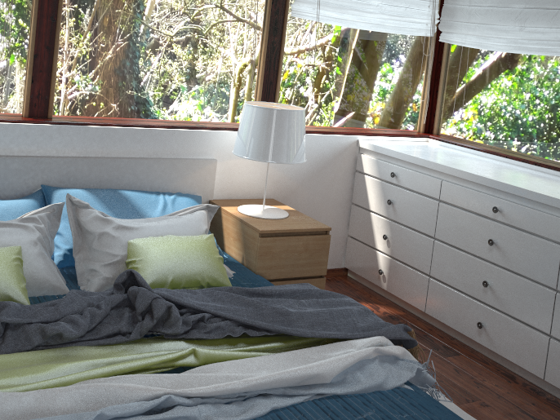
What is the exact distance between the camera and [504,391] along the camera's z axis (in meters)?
3.44

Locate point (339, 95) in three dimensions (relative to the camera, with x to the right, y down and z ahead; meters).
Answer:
(0.38, -0.74, 4.55)

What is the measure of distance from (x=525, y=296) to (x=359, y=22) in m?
1.93

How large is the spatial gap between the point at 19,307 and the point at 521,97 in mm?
3137

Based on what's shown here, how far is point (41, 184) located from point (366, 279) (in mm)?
2052

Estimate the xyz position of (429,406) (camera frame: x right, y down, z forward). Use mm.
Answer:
(494, 638, 2549)

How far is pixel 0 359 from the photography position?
7.53 ft

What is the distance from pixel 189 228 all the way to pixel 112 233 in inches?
15.2

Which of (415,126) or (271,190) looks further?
(415,126)

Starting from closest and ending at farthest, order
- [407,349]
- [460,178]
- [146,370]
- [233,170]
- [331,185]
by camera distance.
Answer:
1. [146,370]
2. [407,349]
3. [460,178]
4. [233,170]
5. [331,185]

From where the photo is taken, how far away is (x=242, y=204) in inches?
160

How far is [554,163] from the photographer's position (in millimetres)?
4175

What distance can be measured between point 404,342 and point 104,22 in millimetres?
2183

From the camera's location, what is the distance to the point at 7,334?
2.41 meters

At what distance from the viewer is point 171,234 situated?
3.34 meters

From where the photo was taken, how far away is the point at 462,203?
3.82 metres

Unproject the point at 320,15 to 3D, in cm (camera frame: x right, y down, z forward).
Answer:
(25, -119, 427)

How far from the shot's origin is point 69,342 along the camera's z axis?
8.12 feet

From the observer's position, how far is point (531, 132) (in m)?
4.30

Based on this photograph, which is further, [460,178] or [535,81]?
[535,81]

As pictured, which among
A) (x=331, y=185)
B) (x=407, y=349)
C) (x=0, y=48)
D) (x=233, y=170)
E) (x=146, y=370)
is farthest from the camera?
(x=331, y=185)

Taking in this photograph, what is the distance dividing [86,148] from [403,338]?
1.86 metres
